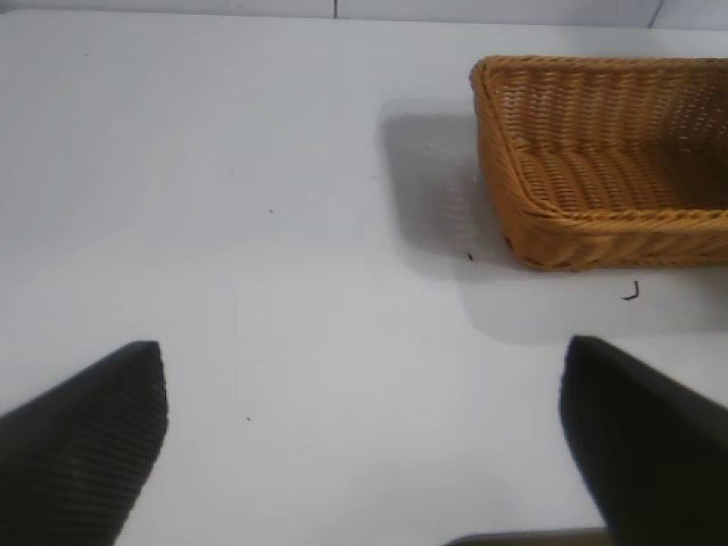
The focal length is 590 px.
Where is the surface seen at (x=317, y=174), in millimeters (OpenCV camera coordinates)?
(-40, -72, 519)

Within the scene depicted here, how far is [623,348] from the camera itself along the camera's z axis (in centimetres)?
42.4

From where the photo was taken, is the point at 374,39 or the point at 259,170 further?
the point at 374,39

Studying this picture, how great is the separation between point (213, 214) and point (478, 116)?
225 mm

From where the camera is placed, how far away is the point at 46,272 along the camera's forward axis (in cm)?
43.4

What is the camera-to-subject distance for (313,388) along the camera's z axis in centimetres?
38.8

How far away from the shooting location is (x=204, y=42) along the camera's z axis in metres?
0.65

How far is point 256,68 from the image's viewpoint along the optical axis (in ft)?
2.03

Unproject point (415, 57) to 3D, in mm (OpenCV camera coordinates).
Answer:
(57, -218, 652)

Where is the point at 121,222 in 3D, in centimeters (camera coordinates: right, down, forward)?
(-18.9, -2.7, 47.0)

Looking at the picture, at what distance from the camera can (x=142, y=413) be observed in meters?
0.11

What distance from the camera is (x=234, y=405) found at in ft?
1.24

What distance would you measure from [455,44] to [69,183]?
16.83 inches

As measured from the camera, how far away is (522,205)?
0.39 m

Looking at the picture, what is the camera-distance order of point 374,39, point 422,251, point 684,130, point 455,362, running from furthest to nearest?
point 374,39 > point 684,130 > point 422,251 > point 455,362

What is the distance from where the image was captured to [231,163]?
52.1cm

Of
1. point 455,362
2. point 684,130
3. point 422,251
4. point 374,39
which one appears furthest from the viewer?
point 374,39

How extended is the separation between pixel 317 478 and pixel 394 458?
0.05 m

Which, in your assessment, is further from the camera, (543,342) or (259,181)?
(259,181)

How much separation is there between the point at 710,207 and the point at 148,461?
52.3 cm

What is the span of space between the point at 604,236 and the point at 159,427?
0.33 metres

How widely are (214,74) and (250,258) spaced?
251mm

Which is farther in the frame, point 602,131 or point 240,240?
point 602,131
